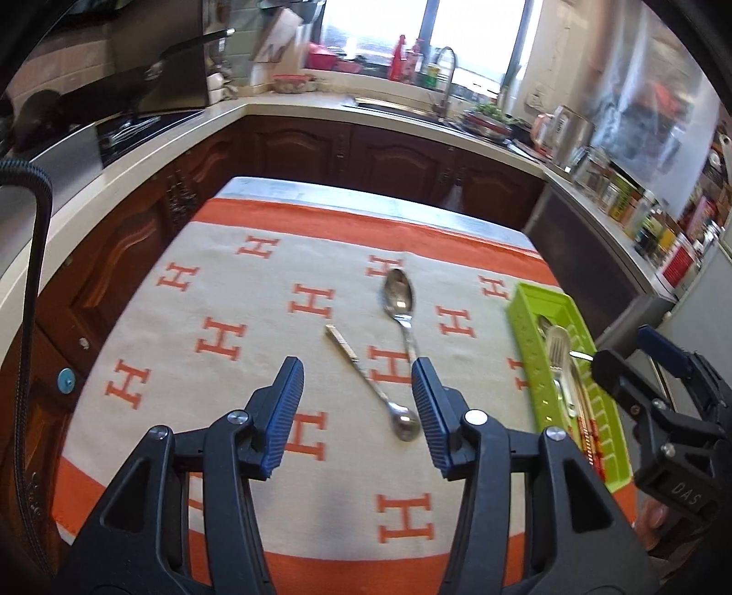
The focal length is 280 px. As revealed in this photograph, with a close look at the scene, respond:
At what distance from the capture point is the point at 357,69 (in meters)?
1.066

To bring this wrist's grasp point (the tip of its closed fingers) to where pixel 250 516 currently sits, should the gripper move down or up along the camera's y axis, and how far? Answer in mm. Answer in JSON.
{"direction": "down", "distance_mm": 18}

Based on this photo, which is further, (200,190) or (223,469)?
(200,190)

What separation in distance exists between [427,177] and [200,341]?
0.870m

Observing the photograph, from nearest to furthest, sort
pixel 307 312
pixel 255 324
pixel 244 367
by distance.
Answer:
pixel 244 367
pixel 255 324
pixel 307 312

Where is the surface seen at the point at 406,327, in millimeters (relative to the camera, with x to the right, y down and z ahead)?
(53, 45, 307)

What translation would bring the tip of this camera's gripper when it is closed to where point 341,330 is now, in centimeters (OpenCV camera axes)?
(-1.7, 1.1, 16.1)

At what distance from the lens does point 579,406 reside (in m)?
0.251

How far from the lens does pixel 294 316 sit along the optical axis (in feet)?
0.958

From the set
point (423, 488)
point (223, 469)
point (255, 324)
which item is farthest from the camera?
point (255, 324)

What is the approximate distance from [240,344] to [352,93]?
1.319m

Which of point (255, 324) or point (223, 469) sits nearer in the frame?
point (223, 469)

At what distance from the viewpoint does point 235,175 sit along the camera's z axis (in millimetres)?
793

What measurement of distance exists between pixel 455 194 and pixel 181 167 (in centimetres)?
84.2

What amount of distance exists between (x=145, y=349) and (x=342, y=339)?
209 millimetres

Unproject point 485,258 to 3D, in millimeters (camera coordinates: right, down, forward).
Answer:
(218, -49, 451)

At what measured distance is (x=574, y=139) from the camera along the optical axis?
0.767m

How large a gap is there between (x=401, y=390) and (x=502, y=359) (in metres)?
0.140

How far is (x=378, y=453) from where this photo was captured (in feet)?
0.671

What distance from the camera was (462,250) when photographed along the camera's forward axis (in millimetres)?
454

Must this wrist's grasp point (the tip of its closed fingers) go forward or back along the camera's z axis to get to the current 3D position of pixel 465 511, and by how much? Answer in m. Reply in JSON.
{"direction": "back", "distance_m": 0.087}

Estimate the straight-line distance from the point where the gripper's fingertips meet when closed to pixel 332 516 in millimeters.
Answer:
143

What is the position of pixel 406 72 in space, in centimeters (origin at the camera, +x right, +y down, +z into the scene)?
(23.2, -105.1, 107.5)

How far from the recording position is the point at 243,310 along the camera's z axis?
283 millimetres

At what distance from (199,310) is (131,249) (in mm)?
256

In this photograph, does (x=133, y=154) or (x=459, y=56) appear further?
(x=459, y=56)

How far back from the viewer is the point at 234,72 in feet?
2.406
